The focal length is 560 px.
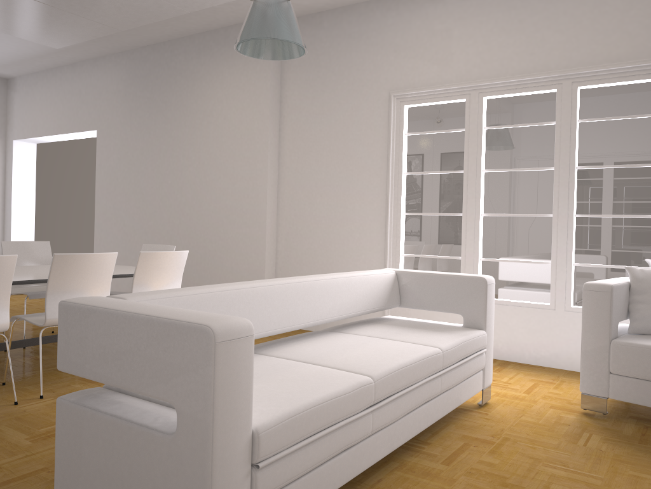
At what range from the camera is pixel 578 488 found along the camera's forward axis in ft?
8.33

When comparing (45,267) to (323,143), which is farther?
(323,143)

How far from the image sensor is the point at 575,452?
295 centimetres

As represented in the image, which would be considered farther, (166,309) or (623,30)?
(623,30)

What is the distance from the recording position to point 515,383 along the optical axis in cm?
427

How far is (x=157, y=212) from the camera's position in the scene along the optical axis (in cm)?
738

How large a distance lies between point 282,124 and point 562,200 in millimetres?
3168

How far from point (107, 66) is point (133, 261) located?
2812 millimetres

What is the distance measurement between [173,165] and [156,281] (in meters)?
3.20

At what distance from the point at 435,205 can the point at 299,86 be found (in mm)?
2126

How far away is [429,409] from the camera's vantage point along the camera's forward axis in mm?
2910

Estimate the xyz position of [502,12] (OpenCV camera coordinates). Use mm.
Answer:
(1591, -1976, 5064)

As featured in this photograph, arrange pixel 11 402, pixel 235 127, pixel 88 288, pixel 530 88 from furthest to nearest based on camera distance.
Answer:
pixel 235 127 → pixel 530 88 → pixel 88 288 → pixel 11 402

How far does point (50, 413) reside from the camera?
333 cm

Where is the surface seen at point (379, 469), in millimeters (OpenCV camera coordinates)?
(258, 1123, 2676)

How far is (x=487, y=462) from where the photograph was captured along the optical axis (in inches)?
110

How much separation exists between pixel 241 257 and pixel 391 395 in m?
4.22

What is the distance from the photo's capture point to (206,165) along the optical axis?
22.6 feet

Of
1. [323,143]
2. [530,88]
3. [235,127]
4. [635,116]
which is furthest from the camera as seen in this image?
[235,127]

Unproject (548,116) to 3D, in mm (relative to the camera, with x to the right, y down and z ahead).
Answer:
(1931, -1002, 4885)

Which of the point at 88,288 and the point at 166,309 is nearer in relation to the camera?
the point at 166,309

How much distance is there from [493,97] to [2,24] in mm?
5424

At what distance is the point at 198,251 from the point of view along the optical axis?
6947mm
